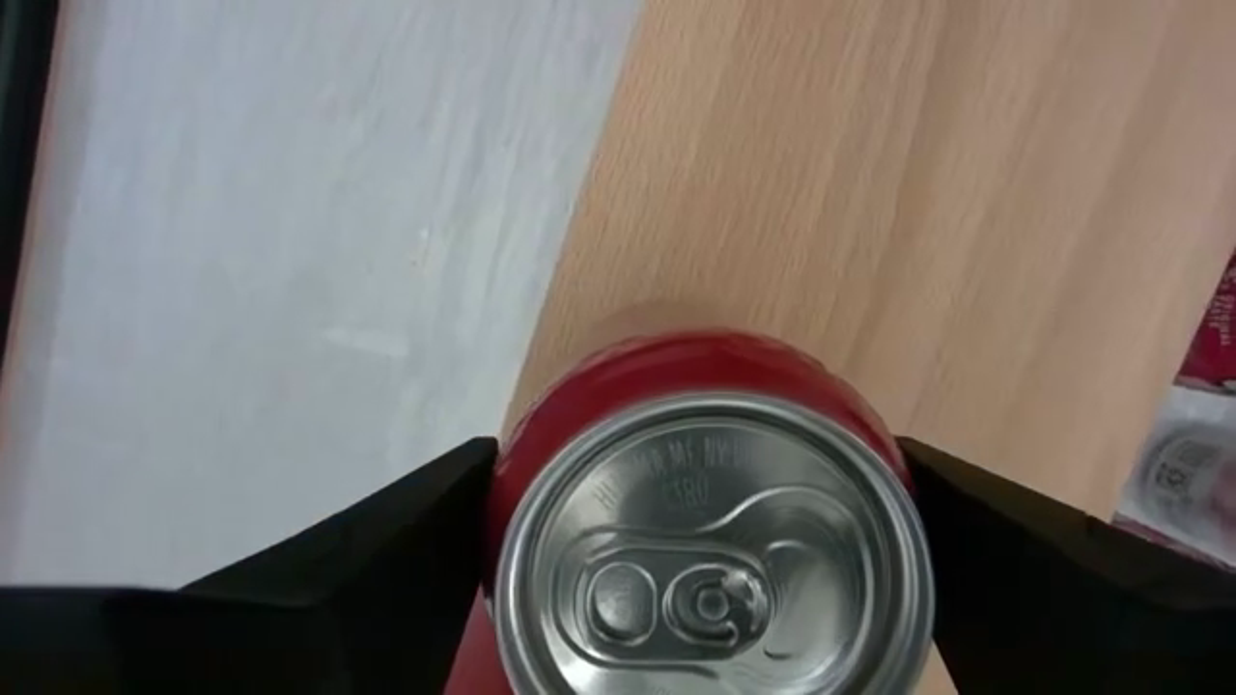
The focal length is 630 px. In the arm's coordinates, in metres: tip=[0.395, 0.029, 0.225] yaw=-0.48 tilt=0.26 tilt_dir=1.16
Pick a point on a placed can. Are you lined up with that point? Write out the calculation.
Placed can: pixel (709, 541)
Spot straight below the gripper: (681, 462)
Error right in the picture ~ 0.003 m
Error up in the picture ~ -0.003 m
Picture right, in the arm's axes = (cos(yaw), sin(yaw)) = (cos(-0.48), sin(-0.48)) = (0.887, -0.462)
Picture up, in the arm's axes = (-sin(yaw), cos(yaw)) = (0.462, 0.887)
Move = error right * picture right + error up * picture up = 0.003 * (0.887, -0.462) + (-0.003) * (0.462, 0.887) = (0.001, -0.004) m
Goal = tip + move = (0.395, 0.029) + (0.001, -0.004) = (0.396, 0.025) m
Distance to move = sqrt(0.001**2 + (-0.004)**2) = 0.004 m
Lined up (within 0.02 m)? 0.004 < 0.02, so yes
